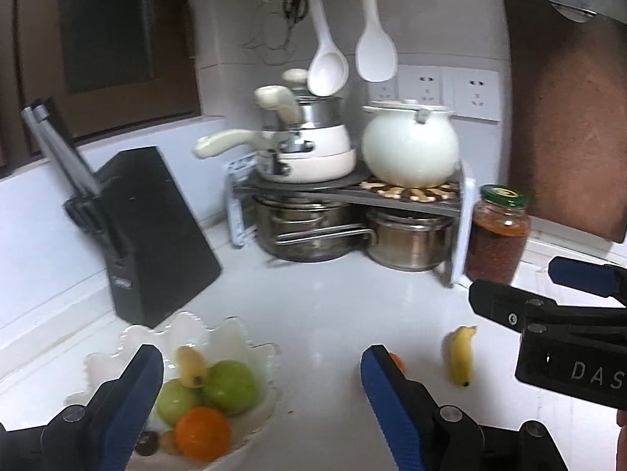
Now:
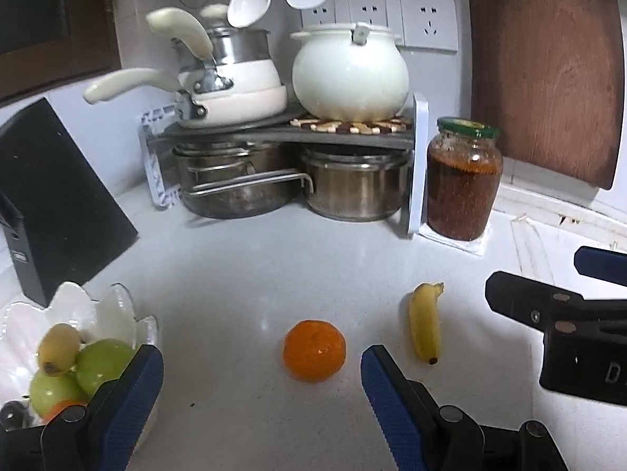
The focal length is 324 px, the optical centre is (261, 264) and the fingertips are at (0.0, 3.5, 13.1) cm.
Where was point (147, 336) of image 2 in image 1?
[265, 360]
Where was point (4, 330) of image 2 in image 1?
[121, 347]
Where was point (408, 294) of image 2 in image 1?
[449, 333]
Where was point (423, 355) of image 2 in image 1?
[459, 380]
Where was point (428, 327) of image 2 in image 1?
[463, 360]
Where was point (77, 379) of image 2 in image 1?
[202, 391]
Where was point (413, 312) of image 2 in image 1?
[453, 348]
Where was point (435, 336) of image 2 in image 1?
[469, 367]
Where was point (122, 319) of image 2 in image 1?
[238, 345]
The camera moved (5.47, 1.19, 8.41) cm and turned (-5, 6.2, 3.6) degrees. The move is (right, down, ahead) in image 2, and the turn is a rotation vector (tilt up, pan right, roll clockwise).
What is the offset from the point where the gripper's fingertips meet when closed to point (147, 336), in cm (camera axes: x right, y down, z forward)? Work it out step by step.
Same point in image 1: (265, 360)
Lens distortion: too large to triangulate
Depth ~ 20.3 cm
Right of the camera ~ -7.6 cm
Down from the camera ~ 4.8 cm
Offset = (right, down, depth) - fingertips = (-7.6, 4.8, 20.3) - (0.0, 3.5, 13.1) = (-7.6, 1.3, 7.2) cm
Would closing now pinch that exact spot? no
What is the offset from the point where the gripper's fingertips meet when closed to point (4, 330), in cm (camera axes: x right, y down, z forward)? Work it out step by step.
Same point in image 1: (121, 347)
Lens distortion: too large to triangulate
Depth ~ 22.3 cm
Right of the camera ~ -23.5 cm
Down from the camera ~ 6.0 cm
Offset = (right, down, depth) - fingertips = (-23.5, 6.0, 22.3) - (0.0, 3.5, 13.1) = (-23.5, 2.5, 9.2) cm
Would closing now pinch that exact spot? no
